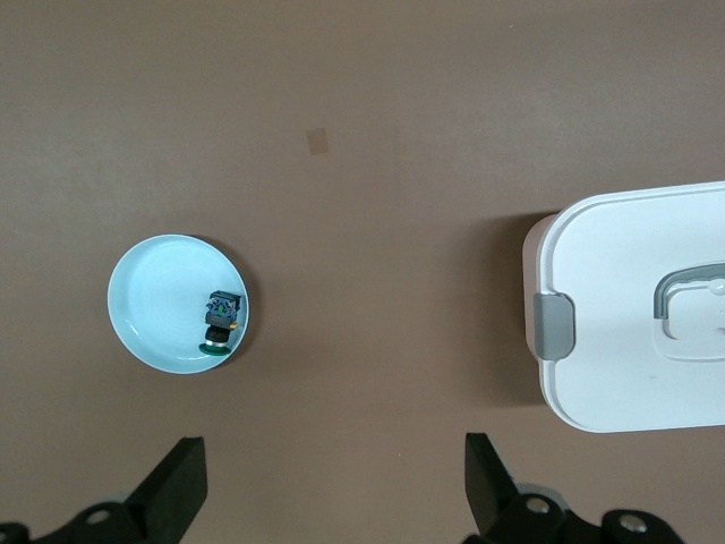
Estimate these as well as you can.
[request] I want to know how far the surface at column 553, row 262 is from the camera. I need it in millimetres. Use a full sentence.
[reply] Measured from the camera, the surface at column 553, row 262 is 404 mm away.
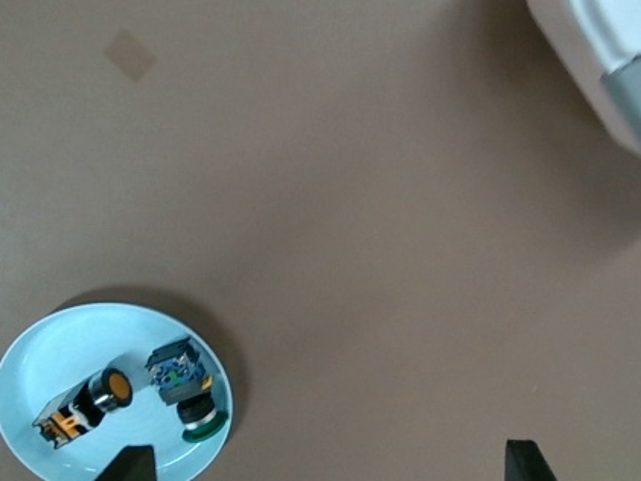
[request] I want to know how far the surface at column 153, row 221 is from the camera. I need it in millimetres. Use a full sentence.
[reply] Measured from the camera, the surface at column 153, row 221 is 465 mm away.
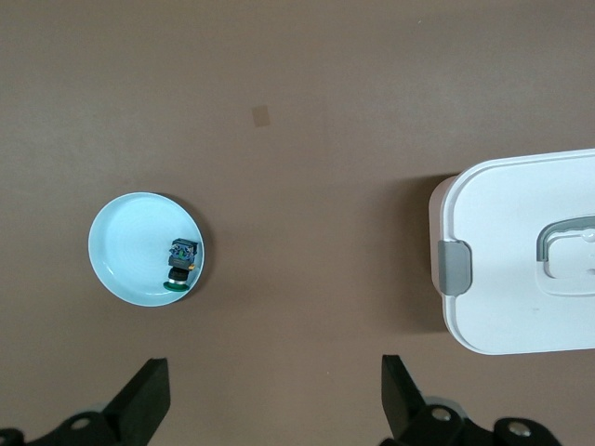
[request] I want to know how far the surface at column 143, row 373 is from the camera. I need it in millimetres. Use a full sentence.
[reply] Measured from the camera, the surface at column 143, row 373 is 133 mm away.
